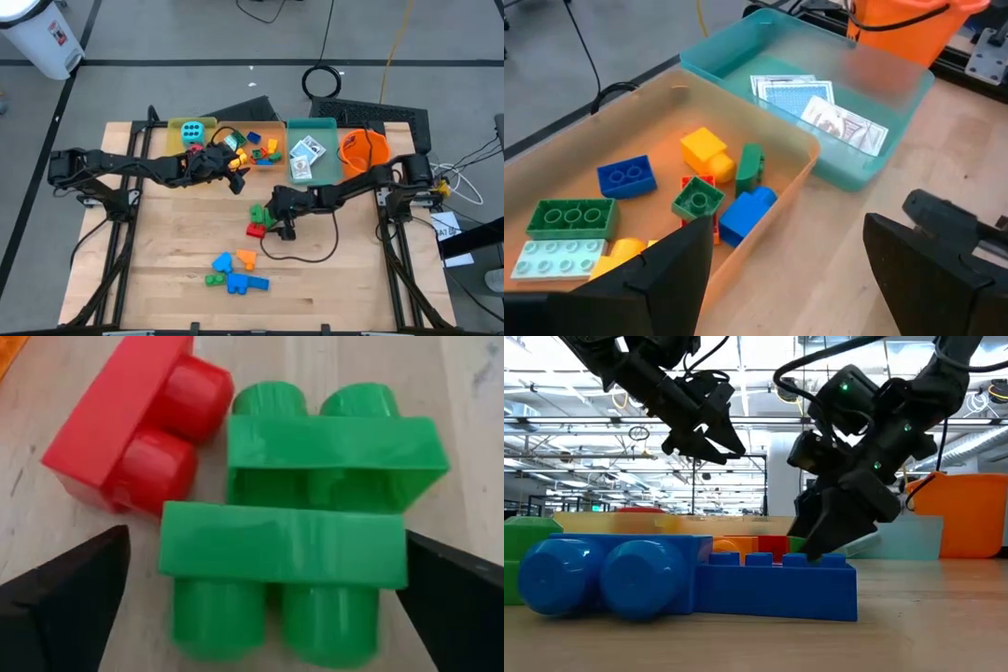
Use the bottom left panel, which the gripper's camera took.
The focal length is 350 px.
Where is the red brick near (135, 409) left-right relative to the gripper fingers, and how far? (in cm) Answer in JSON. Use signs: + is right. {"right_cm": -3.7}
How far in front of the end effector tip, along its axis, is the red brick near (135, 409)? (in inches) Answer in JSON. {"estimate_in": 0.2}
